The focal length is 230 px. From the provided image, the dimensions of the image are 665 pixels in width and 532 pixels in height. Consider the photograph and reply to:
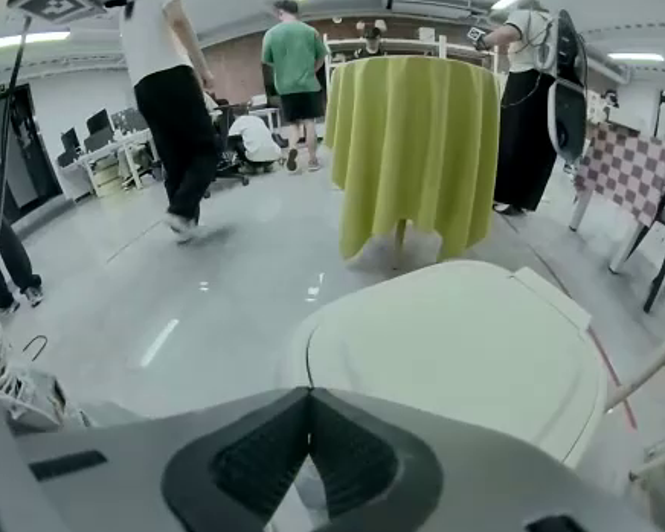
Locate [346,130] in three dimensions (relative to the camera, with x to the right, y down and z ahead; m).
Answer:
(0.055, -0.465, 0.735)

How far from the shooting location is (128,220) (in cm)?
166.3

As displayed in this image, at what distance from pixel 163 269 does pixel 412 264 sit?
47.68 inches

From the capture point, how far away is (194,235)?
1.294 meters

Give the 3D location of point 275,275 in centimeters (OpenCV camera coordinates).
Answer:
(-24.0, 3.7, 94.7)

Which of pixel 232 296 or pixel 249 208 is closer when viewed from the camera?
pixel 232 296

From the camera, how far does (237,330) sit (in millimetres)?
716

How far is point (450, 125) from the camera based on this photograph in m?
0.580

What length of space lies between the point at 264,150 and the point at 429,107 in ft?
7.153

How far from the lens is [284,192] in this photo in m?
1.813

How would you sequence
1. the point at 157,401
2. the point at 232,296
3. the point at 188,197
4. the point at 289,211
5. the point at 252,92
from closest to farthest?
the point at 157,401, the point at 232,296, the point at 188,197, the point at 289,211, the point at 252,92

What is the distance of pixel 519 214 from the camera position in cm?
139.8

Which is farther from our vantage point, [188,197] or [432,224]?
[188,197]

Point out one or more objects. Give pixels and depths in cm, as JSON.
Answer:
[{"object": "yellow cloth", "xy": [414, 148], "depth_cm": 63.4}]

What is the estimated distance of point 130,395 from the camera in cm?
49.6

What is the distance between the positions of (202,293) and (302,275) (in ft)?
1.414

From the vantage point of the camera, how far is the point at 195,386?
0.546 metres

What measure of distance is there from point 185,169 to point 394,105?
1.018 metres
